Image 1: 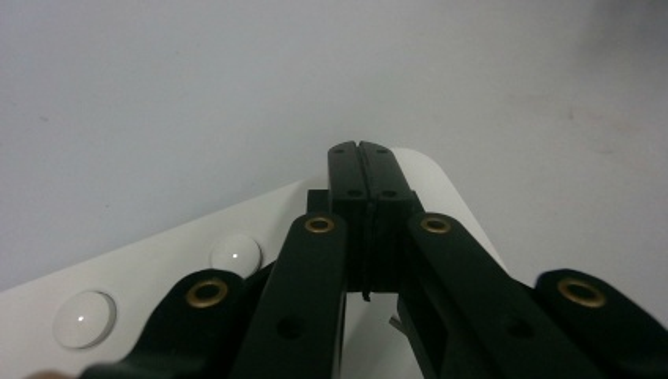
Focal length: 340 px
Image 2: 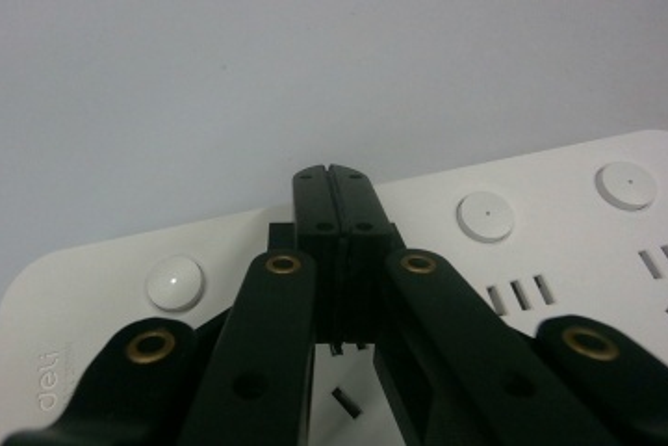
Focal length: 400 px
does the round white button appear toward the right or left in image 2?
Right
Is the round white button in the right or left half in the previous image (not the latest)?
Left
